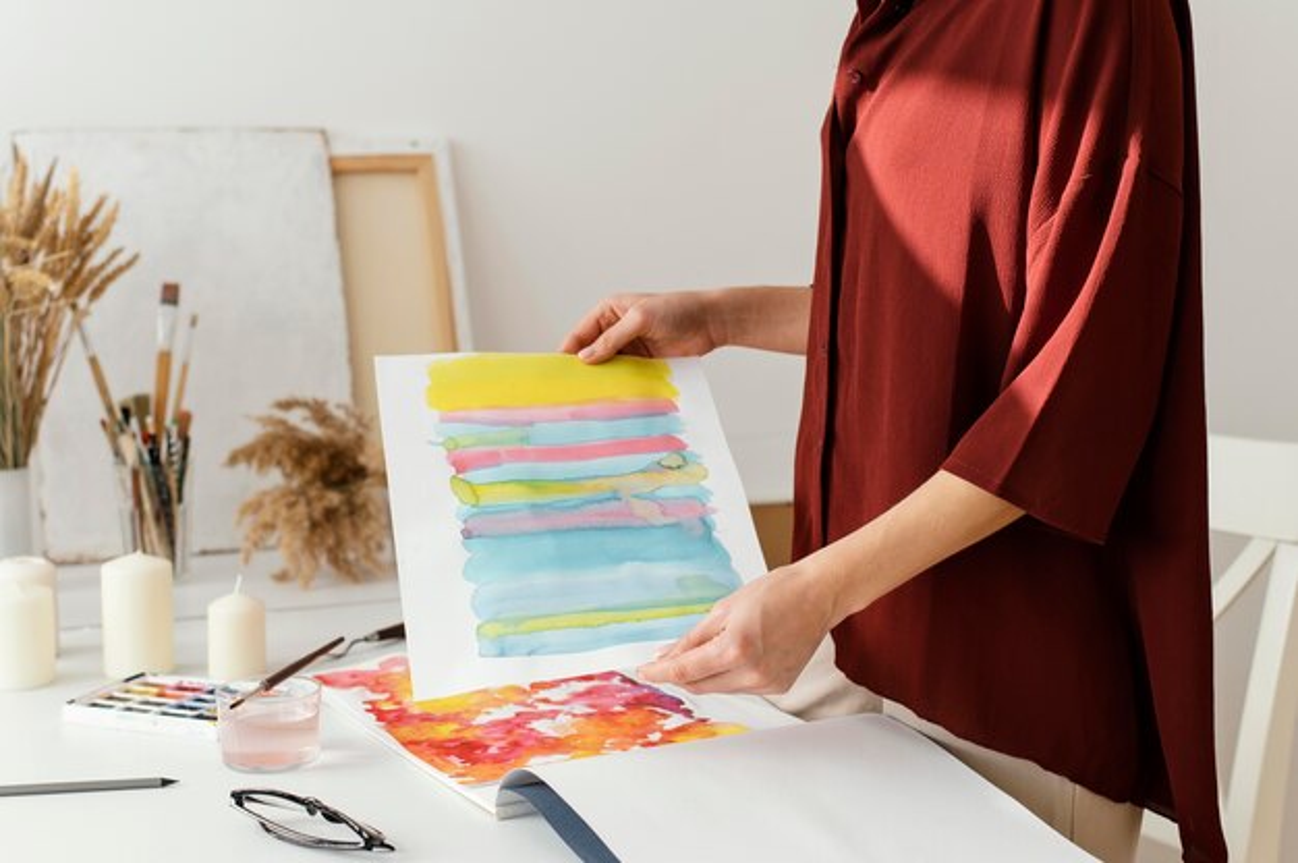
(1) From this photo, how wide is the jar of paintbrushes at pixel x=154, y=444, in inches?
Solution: Best guess: 3.3 in.
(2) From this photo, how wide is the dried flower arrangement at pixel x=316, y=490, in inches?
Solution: Best guess: 6.0 in.
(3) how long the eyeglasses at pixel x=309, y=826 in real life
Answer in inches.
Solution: 5.0 in end to end.
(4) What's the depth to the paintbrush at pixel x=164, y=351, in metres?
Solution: 2.309 m from the camera.
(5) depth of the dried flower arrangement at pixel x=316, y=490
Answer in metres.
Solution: Somewhere near 2.301 m.
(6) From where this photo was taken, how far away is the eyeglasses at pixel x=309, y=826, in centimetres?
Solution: I'd say 166.8 cm.
